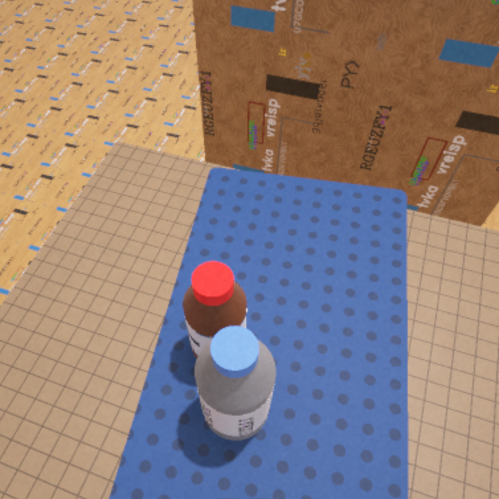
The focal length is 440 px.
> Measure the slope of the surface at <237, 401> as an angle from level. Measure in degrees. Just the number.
58
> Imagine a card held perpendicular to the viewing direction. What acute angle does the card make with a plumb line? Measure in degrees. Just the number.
53
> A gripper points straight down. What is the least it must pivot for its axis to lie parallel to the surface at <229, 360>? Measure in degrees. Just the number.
89
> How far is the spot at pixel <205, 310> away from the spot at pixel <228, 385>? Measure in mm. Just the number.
64
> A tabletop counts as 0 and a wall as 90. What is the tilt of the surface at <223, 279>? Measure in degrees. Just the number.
0
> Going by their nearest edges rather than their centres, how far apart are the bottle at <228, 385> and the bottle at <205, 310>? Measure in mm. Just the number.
8
